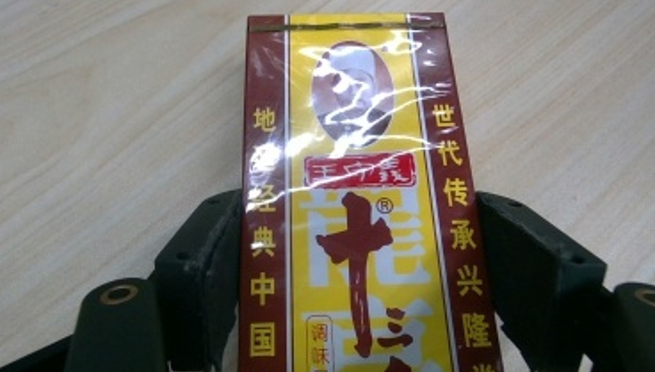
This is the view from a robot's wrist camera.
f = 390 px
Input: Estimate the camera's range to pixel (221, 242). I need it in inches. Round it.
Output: 3 inches
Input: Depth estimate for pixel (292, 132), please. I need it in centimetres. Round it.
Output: 9 centimetres
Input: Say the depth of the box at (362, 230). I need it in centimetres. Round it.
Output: 8 centimetres
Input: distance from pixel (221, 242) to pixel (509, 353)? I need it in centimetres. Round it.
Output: 8 centimetres
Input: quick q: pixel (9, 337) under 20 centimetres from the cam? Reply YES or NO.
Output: YES
